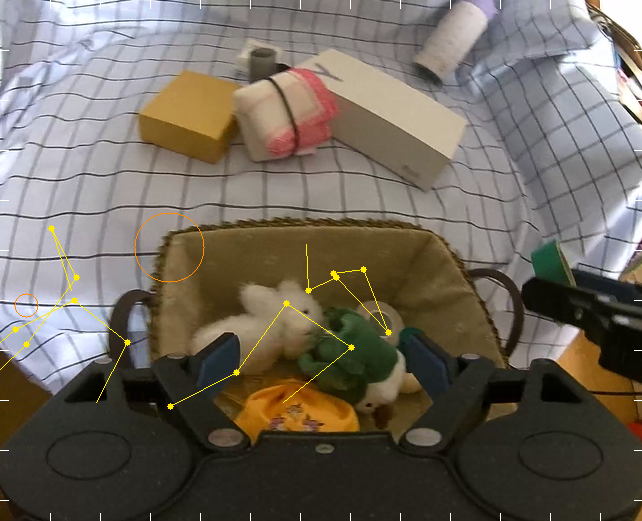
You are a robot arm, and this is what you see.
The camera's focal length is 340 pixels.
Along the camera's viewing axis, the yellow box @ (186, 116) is 10.2 inches out.
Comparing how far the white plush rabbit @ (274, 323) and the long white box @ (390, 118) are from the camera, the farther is the long white box.
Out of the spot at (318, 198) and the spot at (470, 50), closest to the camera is the spot at (318, 198).
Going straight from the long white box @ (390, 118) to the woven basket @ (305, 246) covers 5.8 inches.
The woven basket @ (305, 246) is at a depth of 10.0 inches.
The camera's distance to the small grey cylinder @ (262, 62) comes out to 10.9 inches.
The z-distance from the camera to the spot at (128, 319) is 5.6 inches.
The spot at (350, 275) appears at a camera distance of 11.1 inches.
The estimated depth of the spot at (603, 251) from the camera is 11.7 inches.
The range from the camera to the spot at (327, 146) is 12.6 inches.
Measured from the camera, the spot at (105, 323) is 8.9 inches away.
